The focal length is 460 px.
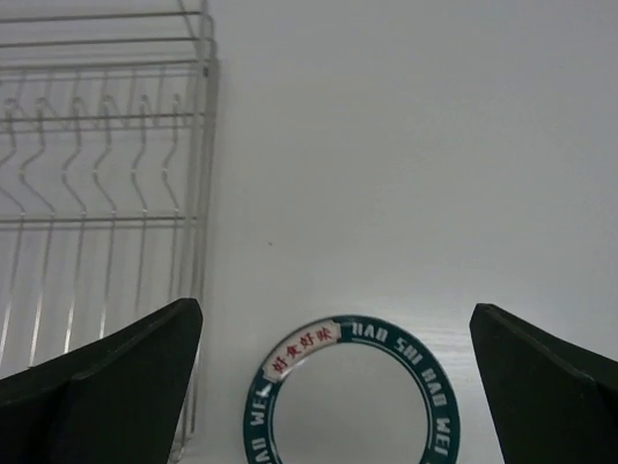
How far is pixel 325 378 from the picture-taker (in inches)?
15.54

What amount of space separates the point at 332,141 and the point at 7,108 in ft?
1.183

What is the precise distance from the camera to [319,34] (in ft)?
1.662

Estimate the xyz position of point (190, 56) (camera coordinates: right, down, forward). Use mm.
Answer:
(-130, -194, 516)

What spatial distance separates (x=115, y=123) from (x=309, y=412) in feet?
1.174

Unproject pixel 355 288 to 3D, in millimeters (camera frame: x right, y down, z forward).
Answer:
(44, 52, 418)

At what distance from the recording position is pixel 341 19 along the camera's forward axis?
0.509 meters

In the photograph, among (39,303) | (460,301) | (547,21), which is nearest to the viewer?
(460,301)

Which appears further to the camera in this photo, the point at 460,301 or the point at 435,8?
the point at 435,8

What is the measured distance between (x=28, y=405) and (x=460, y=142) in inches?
17.38

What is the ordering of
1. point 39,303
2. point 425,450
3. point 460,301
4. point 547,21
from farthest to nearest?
point 547,21
point 39,303
point 460,301
point 425,450

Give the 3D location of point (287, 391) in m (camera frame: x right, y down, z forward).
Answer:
(-0.018, 0.140, 0.395)

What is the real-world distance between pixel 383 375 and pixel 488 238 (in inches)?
6.32

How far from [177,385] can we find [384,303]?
0.300 metres

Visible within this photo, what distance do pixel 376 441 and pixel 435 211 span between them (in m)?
0.215

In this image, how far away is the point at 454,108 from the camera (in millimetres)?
462

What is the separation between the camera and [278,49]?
50.6cm

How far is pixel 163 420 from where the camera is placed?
120mm

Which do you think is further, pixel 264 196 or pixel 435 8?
pixel 435 8

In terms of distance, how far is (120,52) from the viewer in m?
0.527

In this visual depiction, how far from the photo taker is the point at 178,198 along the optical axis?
465 millimetres

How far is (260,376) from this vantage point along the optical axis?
1.296 feet
